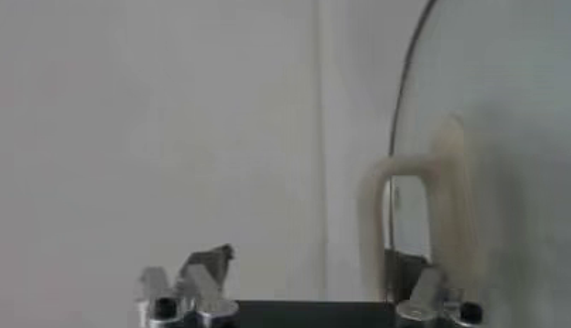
Tell me the distance from the camera to the cream handle at (416, 214). Tell me briefly. -> Maybe 12.1 inches.
what is distance between the spot at pixel (417, 211) and the spot at pixel (68, 136)
Tell me briefly. -> Roughly 17.7 inches.
Please verify whether the lens is less than 37 inches from the spot at pixel (68, 136). -> yes
what is distance between the spot at pixel (515, 274) and the cream handle at (416, 214)
Tell me briefly. -> Just about 3.9 inches.
camera to the spot at pixel (478, 94) distance pls
Tell me briefly. -> Maybe 9.1 inches.
which of the spot at pixel (417, 211) and the spot at pixel (269, 153) does the camera see from farther away
Tell me briefly. -> Probably the spot at pixel (269, 153).
How far from the camera would you say the spot at pixel (478, 137) is? Tell me briefly. -> It's roughly 9.5 inches from the lens.
What is the direct line distance between the spot at pixel (478, 137) and the spot at pixel (478, 94)? Tell me briefly. -> Roughly 1.0 inches.
